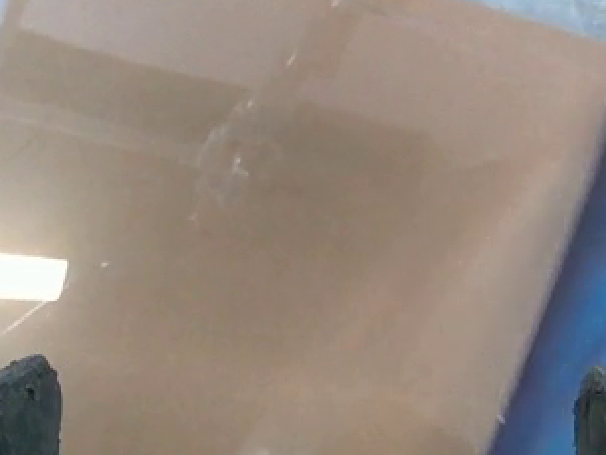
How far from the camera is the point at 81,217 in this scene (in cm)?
34.2

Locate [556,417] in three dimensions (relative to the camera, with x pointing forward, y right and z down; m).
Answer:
(0.357, 0.107, 0.080)

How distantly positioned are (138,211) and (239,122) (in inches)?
2.21

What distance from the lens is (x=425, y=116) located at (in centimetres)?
39.1

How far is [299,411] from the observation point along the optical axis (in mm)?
357

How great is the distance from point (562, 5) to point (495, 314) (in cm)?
15.7

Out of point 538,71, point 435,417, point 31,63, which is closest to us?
point 31,63

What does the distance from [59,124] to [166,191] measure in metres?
0.05

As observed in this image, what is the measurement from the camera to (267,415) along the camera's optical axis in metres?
0.35

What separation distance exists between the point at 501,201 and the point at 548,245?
3.1 centimetres

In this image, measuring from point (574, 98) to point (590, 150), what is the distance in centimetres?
2.6

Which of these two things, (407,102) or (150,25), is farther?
(407,102)

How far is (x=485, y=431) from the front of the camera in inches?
14.98

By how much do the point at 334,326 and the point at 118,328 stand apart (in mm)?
89

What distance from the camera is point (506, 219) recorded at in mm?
396

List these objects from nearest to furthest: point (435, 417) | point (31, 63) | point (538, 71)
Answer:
point (31, 63) < point (435, 417) < point (538, 71)

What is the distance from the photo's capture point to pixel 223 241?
35.7cm

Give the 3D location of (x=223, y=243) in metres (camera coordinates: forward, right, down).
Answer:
(0.357, -0.032, 0.007)

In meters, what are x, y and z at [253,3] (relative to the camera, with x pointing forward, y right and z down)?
(0.375, -0.020, -0.094)

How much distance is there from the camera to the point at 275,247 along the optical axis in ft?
1.19

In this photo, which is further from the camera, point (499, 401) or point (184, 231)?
point (499, 401)

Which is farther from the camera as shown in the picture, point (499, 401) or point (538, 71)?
point (538, 71)

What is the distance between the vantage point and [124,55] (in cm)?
35.6
